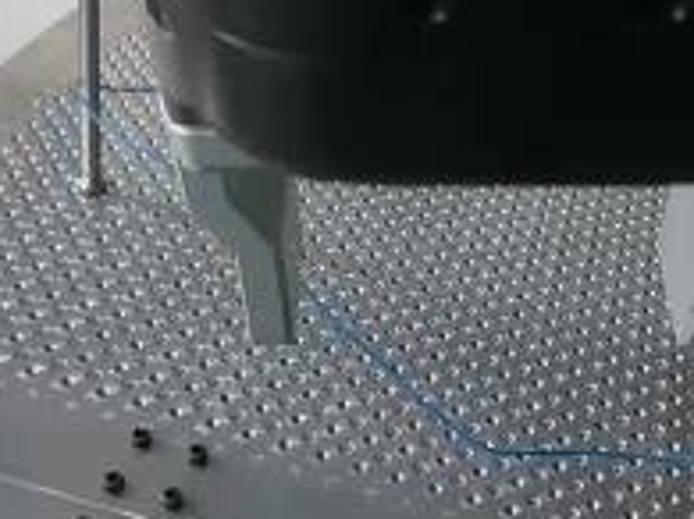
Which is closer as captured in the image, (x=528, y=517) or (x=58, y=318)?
(x=528, y=517)

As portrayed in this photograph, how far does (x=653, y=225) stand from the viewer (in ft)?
2.533

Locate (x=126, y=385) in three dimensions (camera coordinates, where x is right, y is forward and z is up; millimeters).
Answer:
(-116, 578, -67)

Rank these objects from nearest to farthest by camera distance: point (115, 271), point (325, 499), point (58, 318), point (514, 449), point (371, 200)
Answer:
point (325, 499) → point (514, 449) → point (58, 318) → point (115, 271) → point (371, 200)

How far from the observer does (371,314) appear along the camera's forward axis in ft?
2.133

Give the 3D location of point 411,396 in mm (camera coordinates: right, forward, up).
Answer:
(36, 597, -76)

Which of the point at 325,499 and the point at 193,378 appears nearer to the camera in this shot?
the point at 325,499

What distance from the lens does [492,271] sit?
2.303ft

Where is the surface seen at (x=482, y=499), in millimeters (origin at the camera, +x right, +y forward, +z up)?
(68, 543, -121)

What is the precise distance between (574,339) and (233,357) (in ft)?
0.685

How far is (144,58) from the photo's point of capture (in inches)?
34.28

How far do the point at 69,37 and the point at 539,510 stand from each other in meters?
0.558

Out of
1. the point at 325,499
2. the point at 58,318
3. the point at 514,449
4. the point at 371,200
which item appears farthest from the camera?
the point at 371,200

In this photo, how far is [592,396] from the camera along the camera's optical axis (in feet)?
2.020

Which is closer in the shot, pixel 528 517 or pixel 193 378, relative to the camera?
pixel 528 517

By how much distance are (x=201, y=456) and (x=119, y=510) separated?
48 mm

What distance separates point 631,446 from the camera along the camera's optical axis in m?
0.587

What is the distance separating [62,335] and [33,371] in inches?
1.20

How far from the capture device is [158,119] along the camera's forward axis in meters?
0.800

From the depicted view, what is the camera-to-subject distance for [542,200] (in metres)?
0.777

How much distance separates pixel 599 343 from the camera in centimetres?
65.7

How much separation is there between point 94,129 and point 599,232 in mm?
349

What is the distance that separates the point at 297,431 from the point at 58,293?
16.9cm
